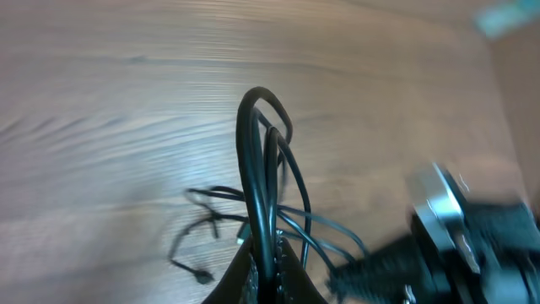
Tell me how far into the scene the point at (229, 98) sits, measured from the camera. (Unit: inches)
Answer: 17.8 inches
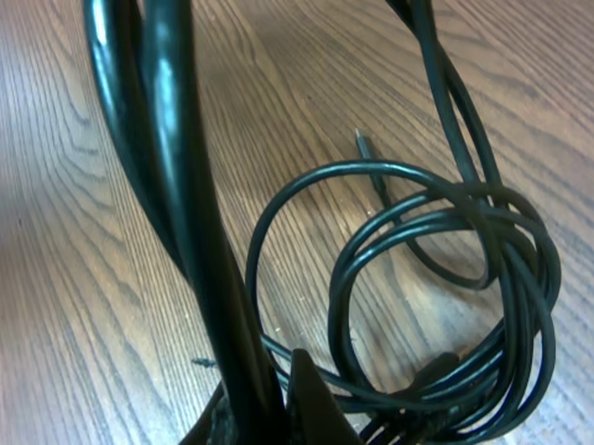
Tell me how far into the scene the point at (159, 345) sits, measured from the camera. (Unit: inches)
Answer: 9.9 inches
